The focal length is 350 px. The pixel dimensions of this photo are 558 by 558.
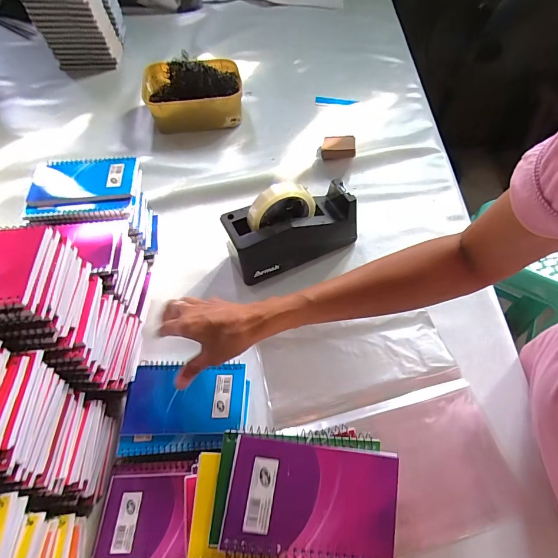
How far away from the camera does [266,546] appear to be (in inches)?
10.18

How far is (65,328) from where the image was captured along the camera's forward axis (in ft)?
1.189

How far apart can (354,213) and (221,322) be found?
0.977ft

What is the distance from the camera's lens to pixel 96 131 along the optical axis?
0.832 m

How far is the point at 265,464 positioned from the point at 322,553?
76 mm

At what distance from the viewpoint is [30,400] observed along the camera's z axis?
1.057 feet

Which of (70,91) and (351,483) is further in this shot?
(70,91)

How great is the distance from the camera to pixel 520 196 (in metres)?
0.247

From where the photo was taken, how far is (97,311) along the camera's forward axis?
414mm

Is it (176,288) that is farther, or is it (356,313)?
(176,288)

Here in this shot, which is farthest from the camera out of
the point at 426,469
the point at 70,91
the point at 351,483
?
the point at 70,91

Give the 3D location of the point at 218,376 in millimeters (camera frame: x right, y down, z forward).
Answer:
(-71, 118, 433)

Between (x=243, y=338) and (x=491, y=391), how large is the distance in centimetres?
33.8

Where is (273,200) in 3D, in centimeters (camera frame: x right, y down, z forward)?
(-0.5, -10.5, 48.9)

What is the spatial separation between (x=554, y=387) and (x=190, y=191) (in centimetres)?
61.6

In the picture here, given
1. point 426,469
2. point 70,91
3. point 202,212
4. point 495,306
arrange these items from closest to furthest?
point 426,469 → point 495,306 → point 202,212 → point 70,91

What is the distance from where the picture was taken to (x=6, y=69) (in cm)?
95.6

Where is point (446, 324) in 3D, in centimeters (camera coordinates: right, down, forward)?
(24.9, 6.8, 49.7)

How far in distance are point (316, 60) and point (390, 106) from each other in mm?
250

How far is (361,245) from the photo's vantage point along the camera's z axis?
60.3cm

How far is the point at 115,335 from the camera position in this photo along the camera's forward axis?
17.09 inches

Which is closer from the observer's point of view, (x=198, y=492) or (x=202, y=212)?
(x=198, y=492)

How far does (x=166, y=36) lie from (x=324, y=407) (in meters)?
1.101
